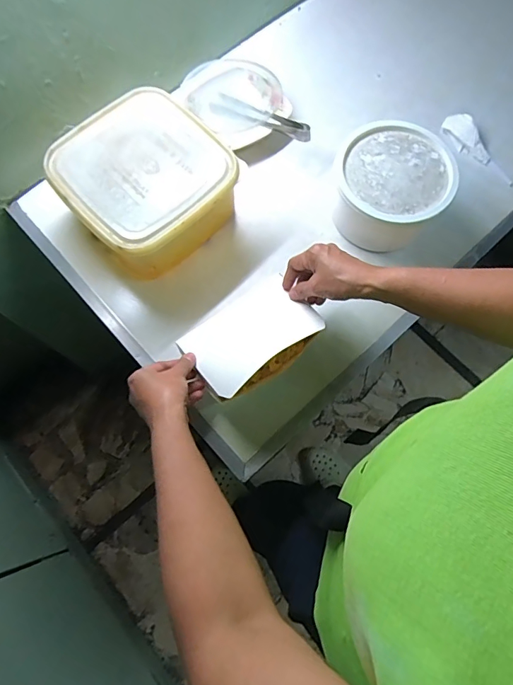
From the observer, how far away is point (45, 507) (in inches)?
45.61

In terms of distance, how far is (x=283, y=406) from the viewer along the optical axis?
1.904 feet

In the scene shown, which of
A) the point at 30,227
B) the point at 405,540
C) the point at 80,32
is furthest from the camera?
the point at 30,227

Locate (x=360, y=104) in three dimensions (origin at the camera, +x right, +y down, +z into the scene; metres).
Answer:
(0.193, -0.444, 0.796)

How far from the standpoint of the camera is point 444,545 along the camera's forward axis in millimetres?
192

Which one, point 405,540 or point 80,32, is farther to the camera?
point 80,32

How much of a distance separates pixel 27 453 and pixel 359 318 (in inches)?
43.58

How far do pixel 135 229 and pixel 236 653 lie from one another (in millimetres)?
465

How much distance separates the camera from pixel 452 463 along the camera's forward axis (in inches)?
9.07

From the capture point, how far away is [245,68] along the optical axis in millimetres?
723

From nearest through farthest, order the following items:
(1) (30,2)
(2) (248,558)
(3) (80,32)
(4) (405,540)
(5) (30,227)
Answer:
(4) (405,540), (2) (248,558), (1) (30,2), (3) (80,32), (5) (30,227)

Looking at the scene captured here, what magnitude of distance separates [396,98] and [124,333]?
0.63 m

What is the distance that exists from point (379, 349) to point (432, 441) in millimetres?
354

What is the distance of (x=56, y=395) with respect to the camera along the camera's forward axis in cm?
127.5

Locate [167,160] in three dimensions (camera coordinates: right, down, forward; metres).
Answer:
(-0.123, -0.251, 0.588)

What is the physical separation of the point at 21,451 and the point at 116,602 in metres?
0.51

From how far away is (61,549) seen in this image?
1.06 metres

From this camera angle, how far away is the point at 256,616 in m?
0.29

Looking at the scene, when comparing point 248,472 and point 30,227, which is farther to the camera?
point 30,227

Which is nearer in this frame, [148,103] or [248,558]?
[248,558]

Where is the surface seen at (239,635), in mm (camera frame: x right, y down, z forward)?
(-10, 185, 269)

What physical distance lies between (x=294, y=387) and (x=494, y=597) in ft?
1.39

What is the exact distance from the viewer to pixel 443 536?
197mm
